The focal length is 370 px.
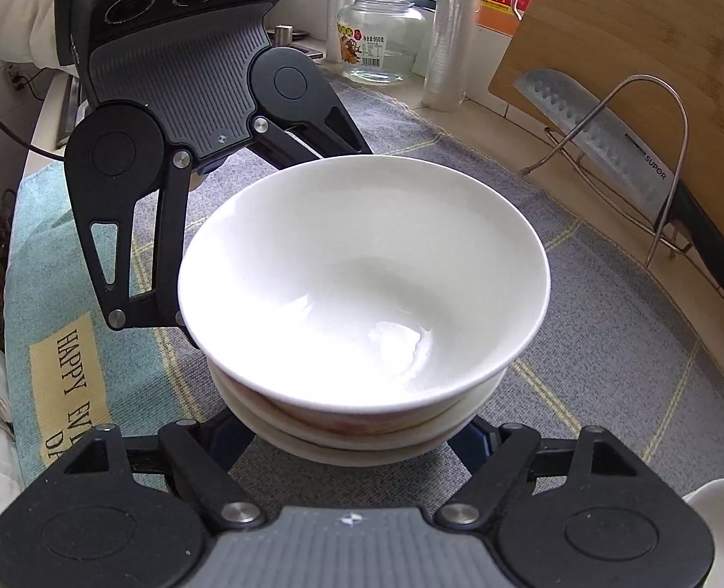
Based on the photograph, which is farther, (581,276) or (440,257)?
(581,276)

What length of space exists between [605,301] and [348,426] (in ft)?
0.756

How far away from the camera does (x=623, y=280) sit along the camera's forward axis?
23.9 cm

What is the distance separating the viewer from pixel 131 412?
0.153 meters

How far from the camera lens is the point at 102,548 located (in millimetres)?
35

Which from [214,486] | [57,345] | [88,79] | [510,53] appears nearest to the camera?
[214,486]

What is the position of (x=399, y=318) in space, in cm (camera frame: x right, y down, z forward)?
(1.3, 0.9, 13.2)

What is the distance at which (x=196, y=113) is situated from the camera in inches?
4.95

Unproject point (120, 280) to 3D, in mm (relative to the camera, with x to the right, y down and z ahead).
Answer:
(-87, -6, 115)

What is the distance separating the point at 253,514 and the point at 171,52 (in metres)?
0.158

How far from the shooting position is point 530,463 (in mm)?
76

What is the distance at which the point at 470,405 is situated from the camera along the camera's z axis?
0.287 feet

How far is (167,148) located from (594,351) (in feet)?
0.820

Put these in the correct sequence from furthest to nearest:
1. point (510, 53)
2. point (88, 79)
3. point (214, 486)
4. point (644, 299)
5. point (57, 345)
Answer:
point (510, 53) > point (644, 299) > point (57, 345) > point (88, 79) > point (214, 486)

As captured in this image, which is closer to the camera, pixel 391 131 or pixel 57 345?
pixel 57 345

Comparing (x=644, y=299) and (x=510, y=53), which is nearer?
(x=644, y=299)

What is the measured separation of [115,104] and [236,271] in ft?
0.276

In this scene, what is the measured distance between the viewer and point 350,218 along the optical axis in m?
0.137

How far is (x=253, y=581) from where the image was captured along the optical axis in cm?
3.6

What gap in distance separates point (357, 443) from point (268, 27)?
3.095ft

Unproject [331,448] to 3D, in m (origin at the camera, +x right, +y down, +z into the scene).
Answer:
(-0.007, 0.037, 0.083)

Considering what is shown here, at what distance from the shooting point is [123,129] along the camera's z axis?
0.108m

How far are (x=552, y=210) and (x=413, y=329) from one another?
0.742 feet
